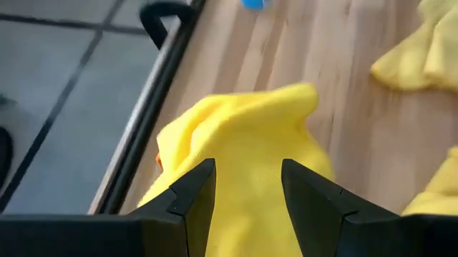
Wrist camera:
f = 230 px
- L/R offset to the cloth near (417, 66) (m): right 0.211
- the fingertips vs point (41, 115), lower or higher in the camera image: lower
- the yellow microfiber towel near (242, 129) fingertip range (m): 0.104
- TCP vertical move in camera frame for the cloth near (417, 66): up
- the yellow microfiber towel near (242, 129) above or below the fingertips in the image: above
